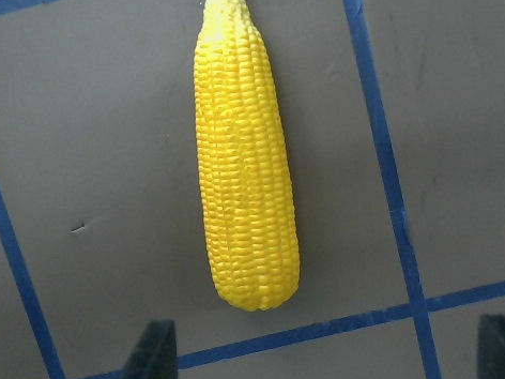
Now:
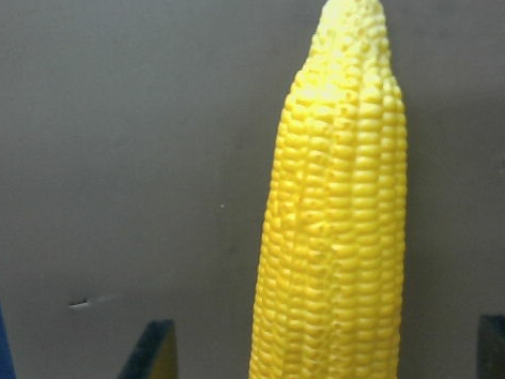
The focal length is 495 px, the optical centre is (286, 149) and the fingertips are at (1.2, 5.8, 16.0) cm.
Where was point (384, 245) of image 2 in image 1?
[266, 119]
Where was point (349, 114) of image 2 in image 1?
[230, 46]
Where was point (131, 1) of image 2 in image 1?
[85, 12]
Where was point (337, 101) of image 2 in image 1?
[222, 40]
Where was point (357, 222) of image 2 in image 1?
[247, 105]
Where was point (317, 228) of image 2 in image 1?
[225, 113]
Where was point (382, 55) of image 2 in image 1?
[244, 13]
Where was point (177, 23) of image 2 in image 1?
[117, 21]
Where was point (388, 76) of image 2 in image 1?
[250, 25]
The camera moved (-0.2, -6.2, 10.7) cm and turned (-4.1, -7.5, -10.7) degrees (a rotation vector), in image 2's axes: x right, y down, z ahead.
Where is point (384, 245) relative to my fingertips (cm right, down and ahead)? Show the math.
Same point in image 1: (266, 119)
Lens distortion: small
With the camera's turn undone = (266, 119) rotated by (4.1, 7.5, 10.7) degrees = (340, 86)
Shift in y = 86 - 245 = -159 px
Pixels from centre = 86 - 149 = -63 px
Depth = (focal length * move down - pixels from centre * move ahead) / shift = (495 * (-6.2) - (-63) * 10.7) / (-159) = (-3069 - (-674.1)) / (-159) = -2394.9 / (-159) = 15.1 cm
Right of the camera = (x - centre x) * depth / focal length = (384 - 286) * 15.1 / 495 = 3.0 cm
Down from the camera = (y - centre y) * depth / focal length = (245 - 149) * 15.1 / 495 = 2.9 cm
Offset = (right, down, depth) - fingertips = (3.0, 2.9, 15.1) - (1.2, 5.8, 16.0) = (1.8, -2.9, -0.9) cm
Between the fingers? no
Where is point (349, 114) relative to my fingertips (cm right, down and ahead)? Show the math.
Same point in image 1: (230, 46)
Lens distortion: small
With the camera's turn undone = (230, 46) rotated by (4.1, 7.5, 10.7) degrees = (318, 6)
Shift in y = 6 - 114 = -108 px
Pixels from centre = 6 - 149 = -143 px
Depth = (focal length * move down - pixels from centre * move ahead) / shift = (495 * (-6.2) - (-143) * 10.7) / (-108) = (-3069 - (-1530.1)) / (-108) = -1538.9 / (-108) = 14.2 cm
Right of the camera = (x - centre x) * depth / focal length = (349 - 286) * 14.2 / 495 = 1.8 cm
Down from the camera = (y - centre y) * depth / focal length = (114 - 149) * 14.2 / 495 = -1.0 cm
Offset = (right, down, depth) - fingertips = (1.8, -1.0, 14.2) - (1.2, 5.8, 16.0) = (0.6, -6.8, -1.8) cm
Between the fingers? no
